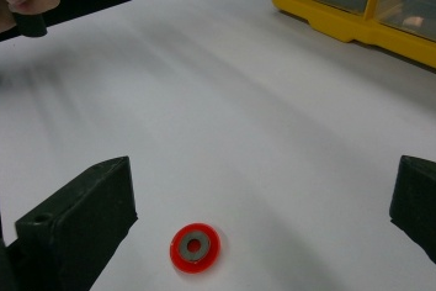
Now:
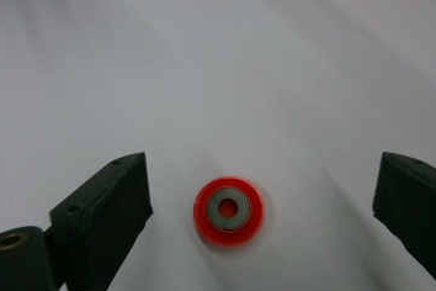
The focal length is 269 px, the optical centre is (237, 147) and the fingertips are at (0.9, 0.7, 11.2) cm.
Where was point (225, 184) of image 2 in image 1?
[193, 229]
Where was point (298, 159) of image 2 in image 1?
[247, 206]
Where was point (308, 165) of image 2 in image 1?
[254, 210]
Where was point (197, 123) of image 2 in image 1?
[173, 187]
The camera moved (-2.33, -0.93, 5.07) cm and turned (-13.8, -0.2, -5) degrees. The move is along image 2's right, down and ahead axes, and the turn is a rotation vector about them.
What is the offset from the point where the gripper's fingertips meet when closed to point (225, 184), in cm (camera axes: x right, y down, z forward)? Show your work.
Same point in image 1: (193, 229)
Lens distortion: small
Without the rotation = (193, 229) rotated by (13.8, 0.2, 5) degrees = (192, 158)
Parallax in x = 192 − 225 = -33 px
Pixels from centre = 192 − 237 = -45 px
Depth = (focal length × move right − pixels from centre × move ahead) ÷ parallax = (269 × (-2.33) − (-45) × 5.07) ÷ (-33) = (-626.77 − (-228.15)) ÷ (-33) = -398.62 ÷ (-33) = 12.1 cm
Right of the camera = (x − centre x) × depth ÷ focal length = (225 − 237) × 12.1 ÷ 269 = -0.5 cm
Down from the camera = (y − centre y) × depth ÷ focal length = (184 − 147) × 12.1 ÷ 269 = 1.7 cm
From the fingertips = (right, down, depth) − fingertips = (-0.5, 1.7, 12.1) − (0.9, 0.7, 11.2) = (-1.4, 1.0, 0.9) cm
Between the fingers? maybe
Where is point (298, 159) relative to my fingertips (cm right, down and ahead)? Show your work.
Same point in image 1: (247, 206)
Lens distortion: small
Without the rotation = (247, 206) rotated by (13.8, 0.2, 5) degrees = (245, 141)
Parallax in x = 245 − 298 = -53 px
Pixels from centre = 245 − 237 = 8 px
Depth = (focal length × move right − pixels from centre × move ahead) ÷ parallax = (269 × (-2.33) − 8 × 5.07) ÷ (-53) = (-626.77 − 40.56) ÷ (-53) = -667.33 ÷ (-53) = 12.6 cm
Right of the camera = (x − centre x) × depth ÷ focal length = (298 − 237) × 12.6 ÷ 269 = 2.9 cm
Down from the camera = (y − centre y) × depth ÷ focal length = (159 − 147) × 12.6 ÷ 269 = 0.6 cm
From the fingertips = (right, down, depth) − fingertips = (2.9, 0.6, 12.6) − (0.9, 0.7, 11.2) = (2.0, -0.1, 1.4) cm
Between the fingers? maybe
